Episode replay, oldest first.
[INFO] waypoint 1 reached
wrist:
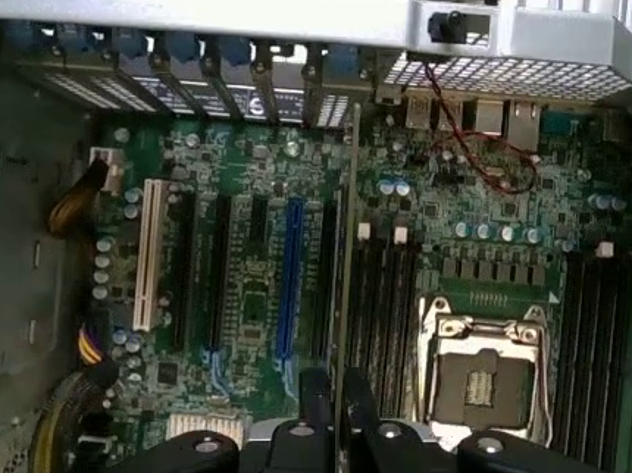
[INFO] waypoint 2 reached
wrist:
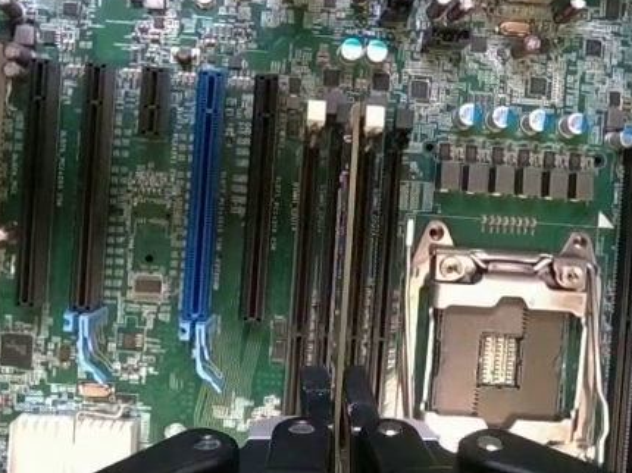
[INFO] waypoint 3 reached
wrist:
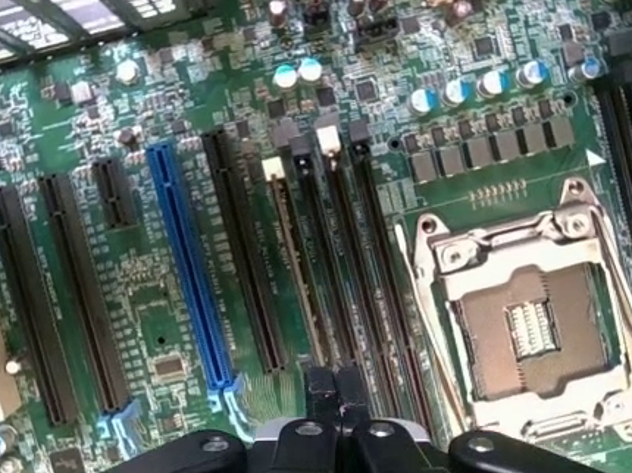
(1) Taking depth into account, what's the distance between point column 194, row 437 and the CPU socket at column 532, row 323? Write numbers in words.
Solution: fifteen centimetres
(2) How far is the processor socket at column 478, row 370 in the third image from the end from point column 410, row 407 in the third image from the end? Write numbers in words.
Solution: four centimetres
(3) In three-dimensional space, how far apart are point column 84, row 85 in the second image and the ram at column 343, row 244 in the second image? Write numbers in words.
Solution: eleven centimetres
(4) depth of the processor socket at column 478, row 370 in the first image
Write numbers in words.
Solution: thirty-four centimetres
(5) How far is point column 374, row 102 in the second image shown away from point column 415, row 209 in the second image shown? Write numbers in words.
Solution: four centimetres
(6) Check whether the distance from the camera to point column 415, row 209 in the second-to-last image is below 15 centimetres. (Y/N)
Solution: N
